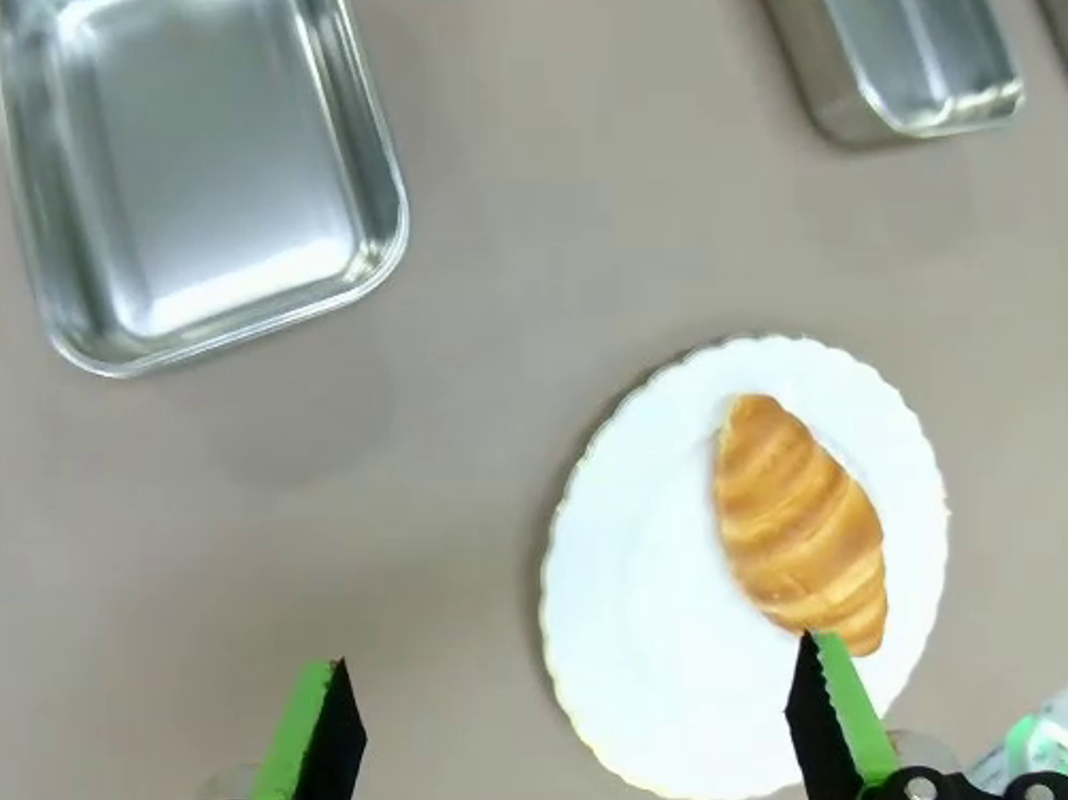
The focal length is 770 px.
* **the croissant width, estimated (cm):** 7
